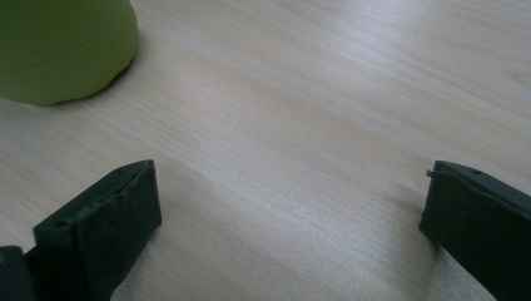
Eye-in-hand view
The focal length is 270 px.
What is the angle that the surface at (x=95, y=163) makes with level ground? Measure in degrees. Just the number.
0

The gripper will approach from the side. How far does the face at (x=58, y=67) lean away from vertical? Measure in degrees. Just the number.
1

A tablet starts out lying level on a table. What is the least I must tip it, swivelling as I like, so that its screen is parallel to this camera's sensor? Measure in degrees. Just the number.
26

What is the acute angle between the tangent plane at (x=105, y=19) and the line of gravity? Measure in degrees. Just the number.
0

